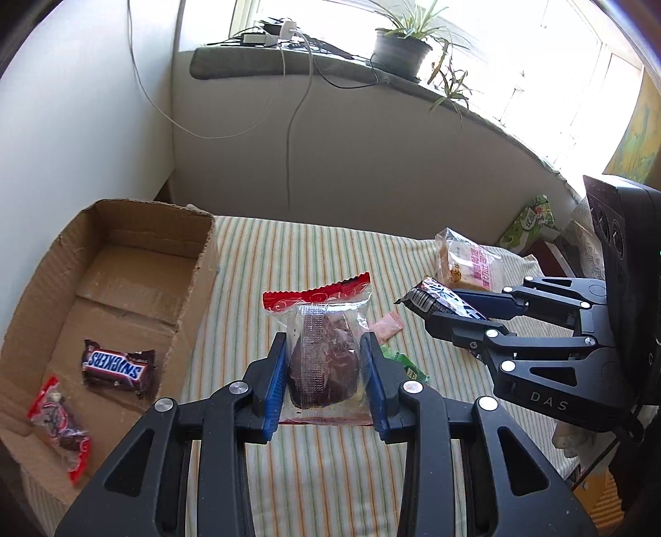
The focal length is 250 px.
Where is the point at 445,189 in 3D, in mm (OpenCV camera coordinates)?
(359, -255, 672)

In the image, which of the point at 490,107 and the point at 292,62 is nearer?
the point at 292,62

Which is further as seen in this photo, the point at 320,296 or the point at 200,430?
the point at 320,296

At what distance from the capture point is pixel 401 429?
0.06m

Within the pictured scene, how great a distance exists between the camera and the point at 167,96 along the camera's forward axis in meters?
0.37

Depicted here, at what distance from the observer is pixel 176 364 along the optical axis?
0.14 metres

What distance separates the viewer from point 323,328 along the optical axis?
0.342ft

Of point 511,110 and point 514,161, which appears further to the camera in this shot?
point 511,110

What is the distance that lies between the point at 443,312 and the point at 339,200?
56.5cm

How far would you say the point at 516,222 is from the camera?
79.2 cm

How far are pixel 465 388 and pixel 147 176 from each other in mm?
643

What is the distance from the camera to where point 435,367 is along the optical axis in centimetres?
23.0

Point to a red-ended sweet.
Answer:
(60, 425)

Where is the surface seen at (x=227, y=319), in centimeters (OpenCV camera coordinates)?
(-8.8, 4.0, 21.2)

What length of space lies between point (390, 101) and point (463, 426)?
605mm

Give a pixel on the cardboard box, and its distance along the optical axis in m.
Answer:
(124, 289), 0.191 m

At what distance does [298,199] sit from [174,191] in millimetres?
357

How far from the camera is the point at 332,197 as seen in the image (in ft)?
2.16

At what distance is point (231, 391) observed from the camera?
7.3cm

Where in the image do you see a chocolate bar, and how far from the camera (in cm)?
(119, 368), 13.5 cm
